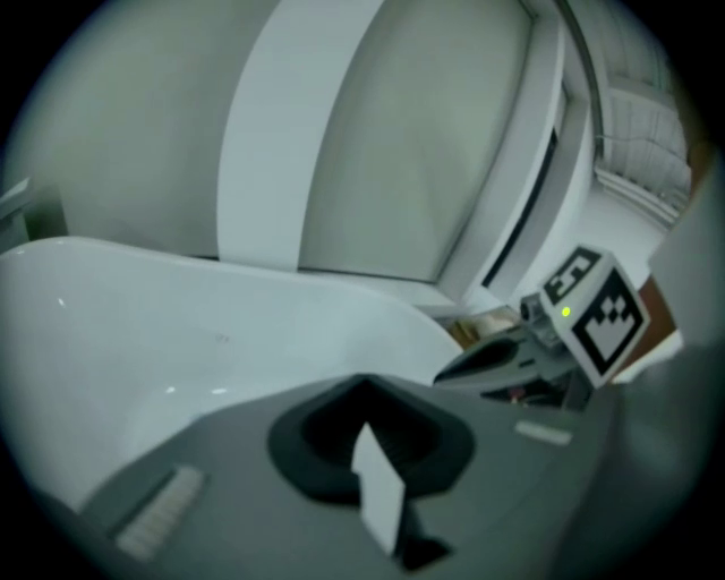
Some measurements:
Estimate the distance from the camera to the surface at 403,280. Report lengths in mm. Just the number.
874
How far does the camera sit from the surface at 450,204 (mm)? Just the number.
684
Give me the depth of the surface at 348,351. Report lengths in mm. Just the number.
544
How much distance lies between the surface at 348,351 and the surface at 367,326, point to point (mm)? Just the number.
118
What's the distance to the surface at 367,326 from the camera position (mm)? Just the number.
509
